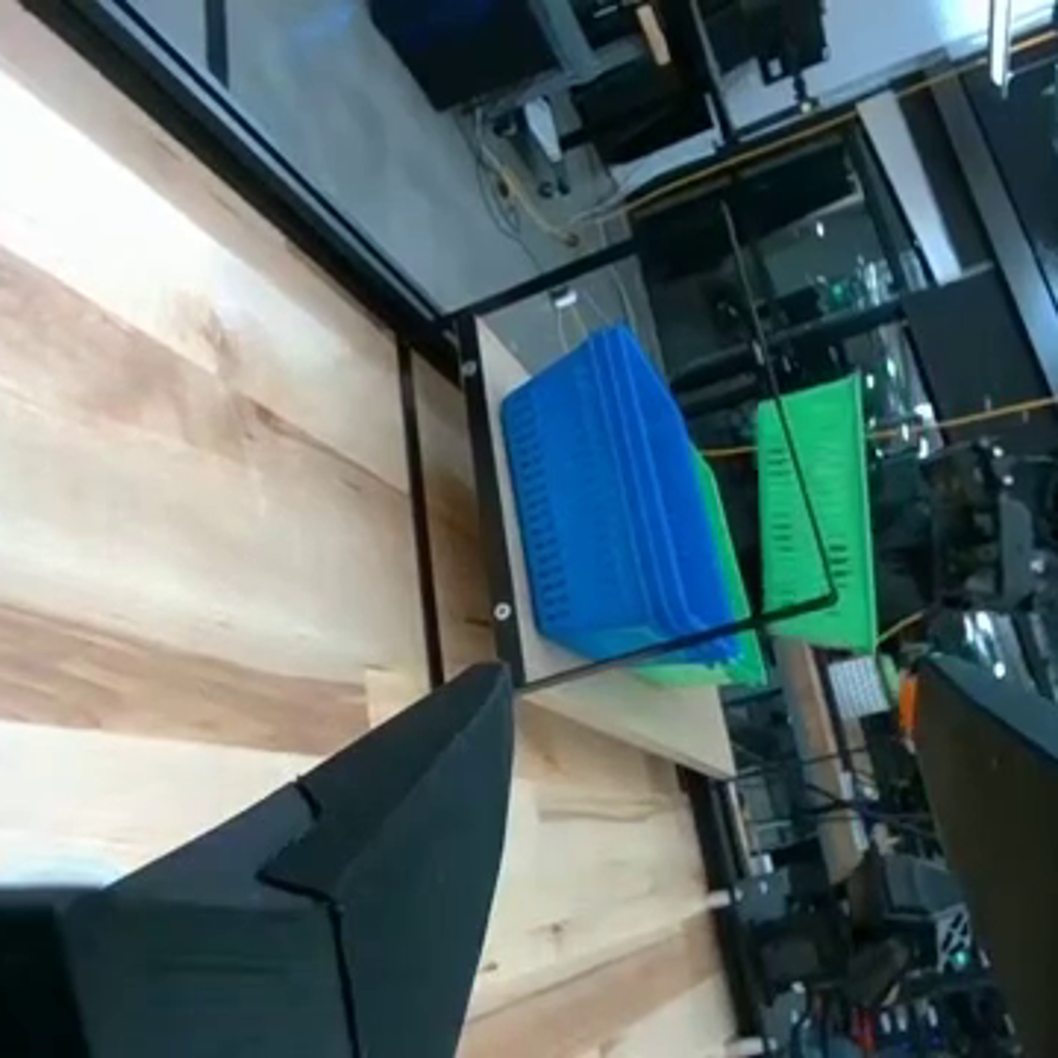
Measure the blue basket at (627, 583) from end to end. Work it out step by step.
Actual span ~ 13.9 cm
Opposite edges: (567, 357), (642, 644)
Apparent span = sqrt((642 - 567)**2 + (644 - 357)**2) = 297 px
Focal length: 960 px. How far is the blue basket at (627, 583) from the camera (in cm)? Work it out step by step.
Distance = focal length * actual span / apparent span = 960 * 13.9 / 297 = 44.9 cm
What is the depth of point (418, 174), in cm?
322.3
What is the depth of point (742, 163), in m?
4.579
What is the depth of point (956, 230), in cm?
439.5
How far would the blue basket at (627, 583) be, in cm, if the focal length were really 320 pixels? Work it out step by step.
Distance = focal length * actual span / apparent span = 320 * 13.9 / 297 = 15.0 cm
